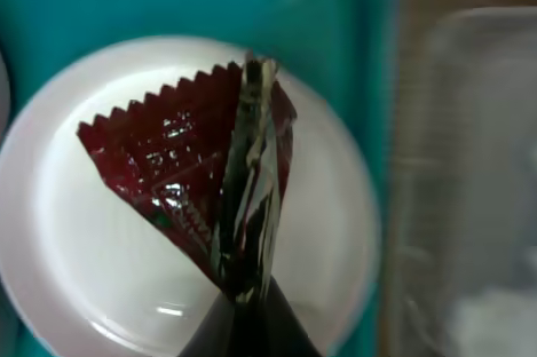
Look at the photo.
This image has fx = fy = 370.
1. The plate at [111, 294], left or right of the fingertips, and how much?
76 millimeters to the left, more or less.
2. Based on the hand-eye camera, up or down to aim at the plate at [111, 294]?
Go down to aim at the plate at [111, 294].
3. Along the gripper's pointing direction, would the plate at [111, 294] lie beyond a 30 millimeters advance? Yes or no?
yes
